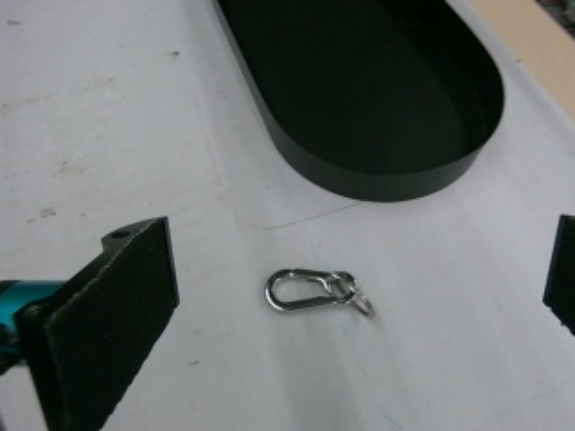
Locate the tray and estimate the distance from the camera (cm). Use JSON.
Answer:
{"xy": [369, 176], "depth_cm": 21.0}

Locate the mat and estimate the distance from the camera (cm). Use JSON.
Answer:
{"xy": [72, 115], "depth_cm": 27.6}

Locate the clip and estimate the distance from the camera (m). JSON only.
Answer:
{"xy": [313, 290], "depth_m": 0.210}

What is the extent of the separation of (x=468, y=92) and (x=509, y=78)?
1.81 inches

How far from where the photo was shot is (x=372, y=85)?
0.28m

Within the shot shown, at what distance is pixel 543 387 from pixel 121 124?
11.49 inches

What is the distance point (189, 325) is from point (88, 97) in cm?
18.3

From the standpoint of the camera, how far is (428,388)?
18.4 centimetres

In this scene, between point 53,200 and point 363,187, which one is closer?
point 363,187

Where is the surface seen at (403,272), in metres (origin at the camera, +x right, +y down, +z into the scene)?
(0.065, 0.032, 0.213)

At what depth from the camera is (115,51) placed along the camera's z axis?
1.001ft

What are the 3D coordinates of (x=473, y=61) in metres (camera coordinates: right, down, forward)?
(0.129, -0.106, 0.260)

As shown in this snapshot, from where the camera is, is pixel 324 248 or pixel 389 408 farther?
pixel 324 248

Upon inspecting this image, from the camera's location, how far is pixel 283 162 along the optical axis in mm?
251

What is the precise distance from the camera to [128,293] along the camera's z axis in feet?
0.25

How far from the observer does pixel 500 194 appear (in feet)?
0.77

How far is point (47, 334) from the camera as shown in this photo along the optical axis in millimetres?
57

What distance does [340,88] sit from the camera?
0.915 ft

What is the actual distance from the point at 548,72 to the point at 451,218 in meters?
0.18

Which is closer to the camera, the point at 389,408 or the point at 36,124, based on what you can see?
the point at 389,408
